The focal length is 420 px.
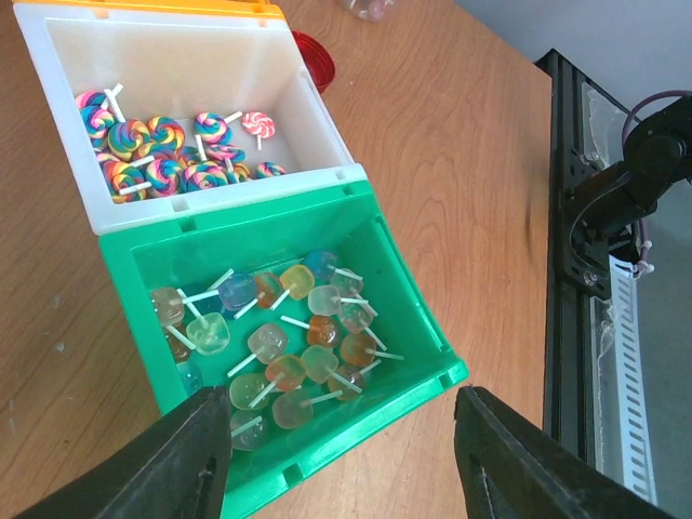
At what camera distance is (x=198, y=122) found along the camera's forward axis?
11.39 inches

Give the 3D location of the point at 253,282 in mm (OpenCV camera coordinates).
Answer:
(-52, 12, 251)

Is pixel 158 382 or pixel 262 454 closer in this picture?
pixel 158 382

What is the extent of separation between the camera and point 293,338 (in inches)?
10.41

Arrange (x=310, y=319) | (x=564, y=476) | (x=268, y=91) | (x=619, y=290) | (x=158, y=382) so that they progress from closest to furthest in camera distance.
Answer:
(x=564, y=476)
(x=158, y=382)
(x=310, y=319)
(x=268, y=91)
(x=619, y=290)

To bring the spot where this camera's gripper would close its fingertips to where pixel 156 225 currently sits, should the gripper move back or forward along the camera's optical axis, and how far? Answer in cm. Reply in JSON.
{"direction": "forward", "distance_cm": 8.3}

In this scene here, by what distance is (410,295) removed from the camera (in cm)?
26.9

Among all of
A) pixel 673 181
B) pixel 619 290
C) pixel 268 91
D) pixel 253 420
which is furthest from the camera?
pixel 619 290

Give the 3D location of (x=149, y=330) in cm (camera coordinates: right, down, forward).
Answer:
(-7.3, 2.6, 16.0)

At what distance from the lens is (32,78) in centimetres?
26.1

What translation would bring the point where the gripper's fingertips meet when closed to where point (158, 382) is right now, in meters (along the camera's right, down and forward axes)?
(-0.068, 0.010, 0.059)

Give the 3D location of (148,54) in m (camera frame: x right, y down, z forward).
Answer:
(-0.108, -0.116, 0.235)

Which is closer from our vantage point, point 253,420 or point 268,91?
point 253,420

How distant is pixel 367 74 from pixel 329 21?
6.8 cm

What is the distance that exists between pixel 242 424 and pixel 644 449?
1.196 feet

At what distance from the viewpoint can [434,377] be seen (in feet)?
0.683

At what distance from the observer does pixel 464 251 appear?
0.373 metres

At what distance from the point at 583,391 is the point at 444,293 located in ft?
0.523

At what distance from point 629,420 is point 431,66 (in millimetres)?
407

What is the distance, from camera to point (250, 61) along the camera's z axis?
0.900ft

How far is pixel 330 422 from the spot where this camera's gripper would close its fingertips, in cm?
12.0

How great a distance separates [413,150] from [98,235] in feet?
0.974

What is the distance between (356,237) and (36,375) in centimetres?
19.4

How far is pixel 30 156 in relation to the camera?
24.2 centimetres

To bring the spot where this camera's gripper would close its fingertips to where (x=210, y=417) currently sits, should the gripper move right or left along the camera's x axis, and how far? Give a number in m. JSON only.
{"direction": "left", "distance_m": 0.026}

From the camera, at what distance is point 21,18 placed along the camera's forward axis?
18.9 cm

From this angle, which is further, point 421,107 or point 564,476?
point 421,107
